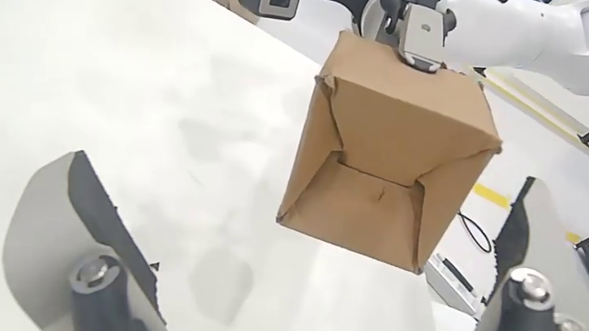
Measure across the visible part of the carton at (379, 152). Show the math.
Real span ≈ 7.6 cm
Edge pixels: (304, 124), (472, 186)
Span in pixels = √((472 - 304)² + (186 - 124)²) = 179 px
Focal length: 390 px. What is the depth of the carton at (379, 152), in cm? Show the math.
Distance = focal length × real span / span in pixels = 390 × 7.6 / 179 = 16.6 cm
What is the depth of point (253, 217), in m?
0.39
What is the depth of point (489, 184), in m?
2.19
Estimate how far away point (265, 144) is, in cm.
46.7
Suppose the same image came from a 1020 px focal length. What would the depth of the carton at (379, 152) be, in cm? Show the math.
Distance = focal length × real span / span in pixels = 1020 × 7.6 / 179 = 43.3 cm
